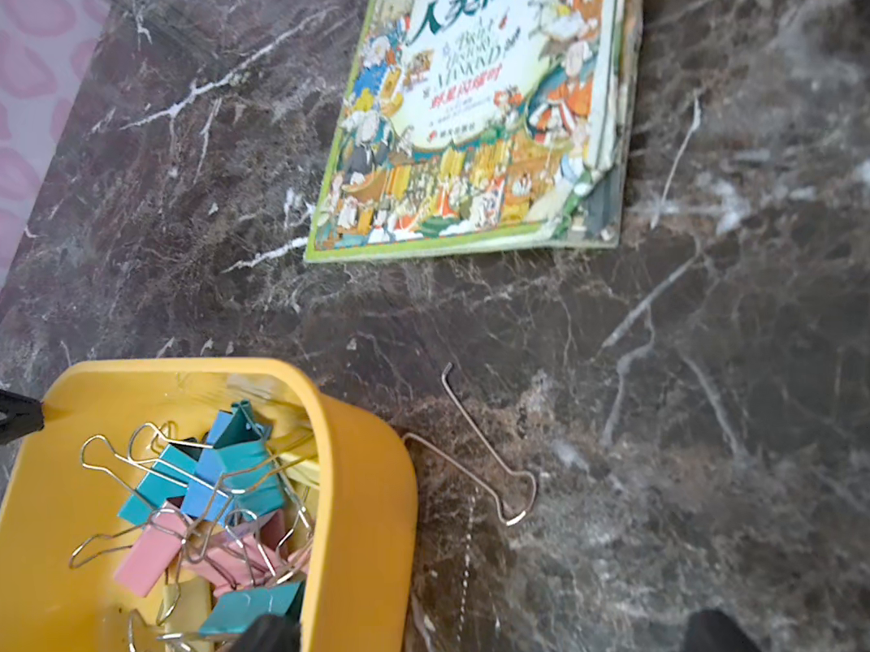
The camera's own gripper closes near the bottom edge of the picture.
* **left or right from the fingertips to the box located at [366, 563]:** Left.
* **the clips located at [214, 487] sideways distance from gripper:** Left 13.3 centimeters.
* **range to the picture book located at [486, 56] from gripper tips:** 25.7 centimeters.
* **the clips located at [214, 487] forward distance from tips along the gripper's pointing direction:** 14.5 centimeters.
* **the box located at [366, 563] forward separation from fingertips along the gripper's pointing direction:** 7.3 centimeters.
